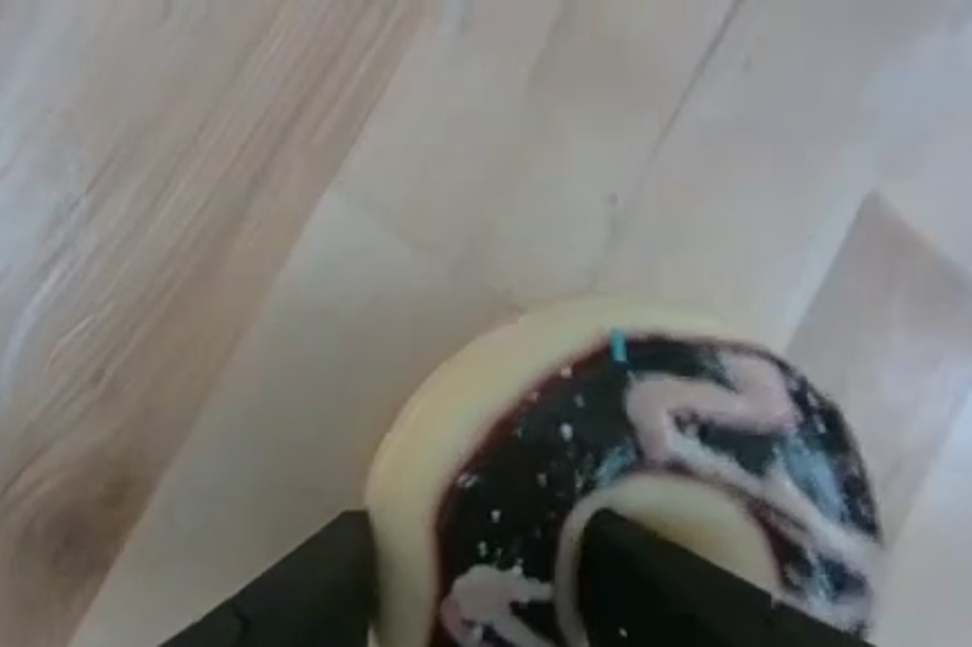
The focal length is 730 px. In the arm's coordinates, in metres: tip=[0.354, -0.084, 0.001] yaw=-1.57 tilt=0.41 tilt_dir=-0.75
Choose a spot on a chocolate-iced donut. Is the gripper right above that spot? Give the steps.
Chocolate-iced donut: pixel (519, 501)
Where the gripper would land: (482, 540)
Error right in the picture: about -0.002 m
Error up in the picture: about 0.009 m
Picture right, in the arm's axes = (cos(yaw), sin(yaw)) = (cos(-1.57), sin(-1.57)) = (0.001, -1.000)
Picture up, in the arm's axes = (-sin(yaw), cos(yaw)) = (1.000, 0.001)
Move = error right * picture right + error up * picture up = -0.002 * (0.001, -1.000) + 0.009 * (1.000, 0.001) = (0.009, 0.002) m
Target = tip + move = (0.354, -0.084) + (0.009, 0.002) = (0.363, -0.082) m
Length of the move = sqrt(0.009^2 + 0.002^2) = 0.009 m
Lined up (within 0.02 m)? 0.009 < 0.02, so yes
